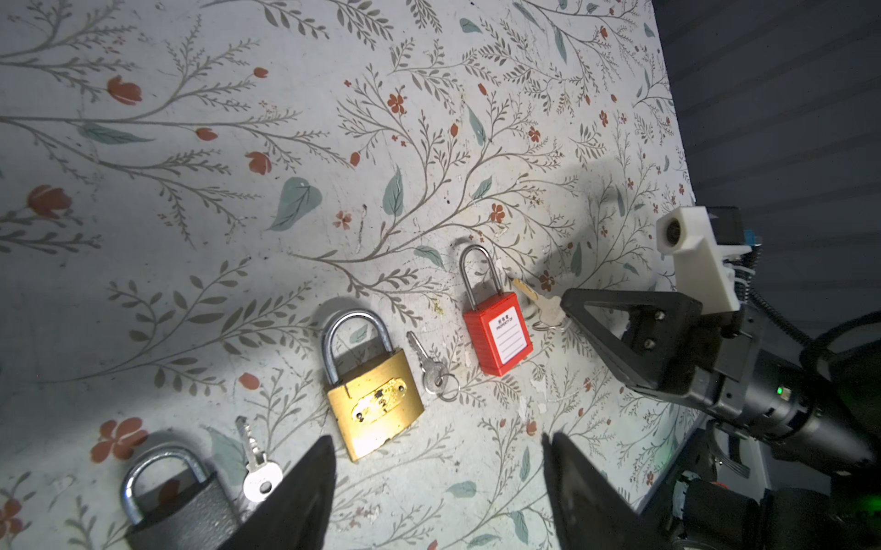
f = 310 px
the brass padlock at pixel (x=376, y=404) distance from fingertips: 0.08 meters
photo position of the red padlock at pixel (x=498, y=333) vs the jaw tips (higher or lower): Higher
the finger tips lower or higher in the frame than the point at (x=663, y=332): Lower
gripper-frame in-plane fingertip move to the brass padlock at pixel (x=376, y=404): Left 0.03 meters and down 0.05 meters
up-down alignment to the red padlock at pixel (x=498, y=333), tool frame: Down 0.04 meters
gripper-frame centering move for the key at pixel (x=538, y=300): Right 0.09 meters and down 0.05 meters
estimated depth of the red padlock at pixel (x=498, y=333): 0.22 meters
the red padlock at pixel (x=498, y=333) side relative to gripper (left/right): Right
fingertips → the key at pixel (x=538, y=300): 0.20 meters
